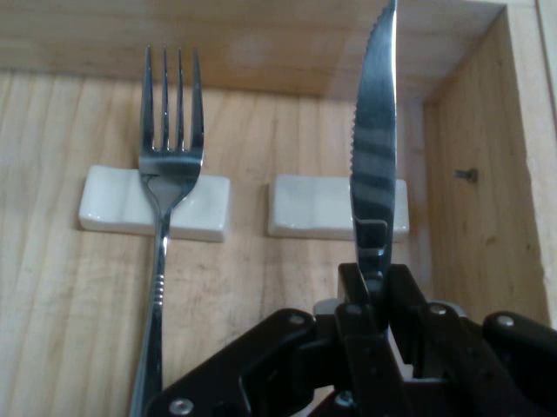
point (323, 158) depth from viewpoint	0.311 meters
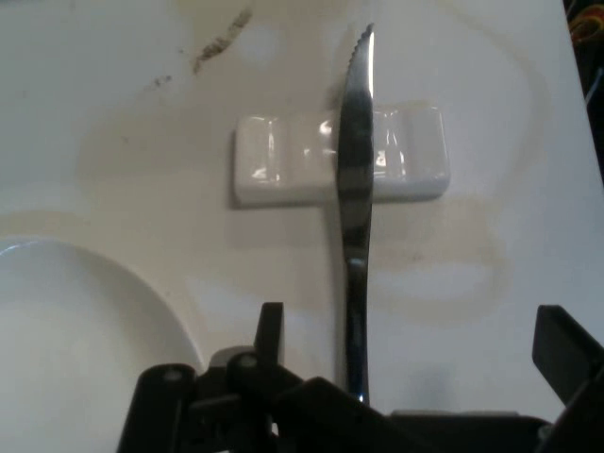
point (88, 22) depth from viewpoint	0.290 meters
